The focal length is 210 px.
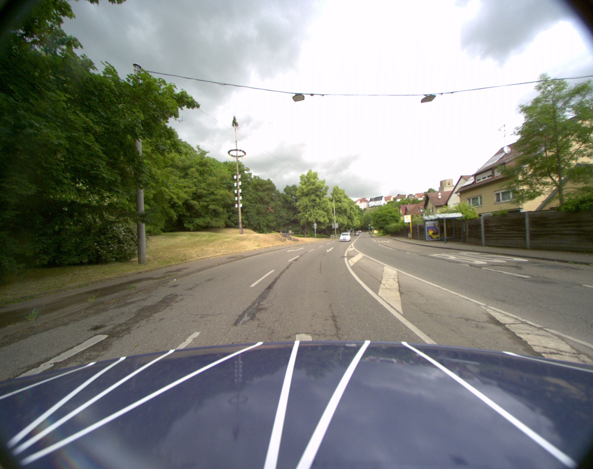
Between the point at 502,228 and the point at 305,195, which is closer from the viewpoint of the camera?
the point at 502,228

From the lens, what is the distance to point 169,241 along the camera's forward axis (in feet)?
65.9

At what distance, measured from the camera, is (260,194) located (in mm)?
58770

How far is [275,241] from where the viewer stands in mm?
27317

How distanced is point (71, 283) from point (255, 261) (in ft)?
26.1

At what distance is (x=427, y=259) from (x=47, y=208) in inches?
645

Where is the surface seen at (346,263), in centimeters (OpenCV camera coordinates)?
(256, 143, 1102)

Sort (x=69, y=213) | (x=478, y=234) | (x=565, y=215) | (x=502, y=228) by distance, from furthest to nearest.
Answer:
(x=478, y=234), (x=502, y=228), (x=565, y=215), (x=69, y=213)

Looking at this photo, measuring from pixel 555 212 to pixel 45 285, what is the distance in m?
21.2

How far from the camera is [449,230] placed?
21151 mm

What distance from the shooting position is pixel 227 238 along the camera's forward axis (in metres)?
27.1

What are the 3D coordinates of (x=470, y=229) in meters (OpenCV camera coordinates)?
(13.95, -0.60, 16.77)

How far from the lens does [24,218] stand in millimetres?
6992

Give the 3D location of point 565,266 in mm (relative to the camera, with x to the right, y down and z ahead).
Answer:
(10240, 1122, 7957)

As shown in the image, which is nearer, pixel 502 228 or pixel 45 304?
pixel 45 304

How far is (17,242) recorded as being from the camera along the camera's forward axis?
672cm

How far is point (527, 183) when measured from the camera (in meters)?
12.0

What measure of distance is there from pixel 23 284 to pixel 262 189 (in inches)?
2165

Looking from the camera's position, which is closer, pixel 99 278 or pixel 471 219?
pixel 99 278

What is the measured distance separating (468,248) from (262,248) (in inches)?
675

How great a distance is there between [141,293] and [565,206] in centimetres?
1753

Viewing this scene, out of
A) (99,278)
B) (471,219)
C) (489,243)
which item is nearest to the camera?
(99,278)

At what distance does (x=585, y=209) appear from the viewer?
873 cm
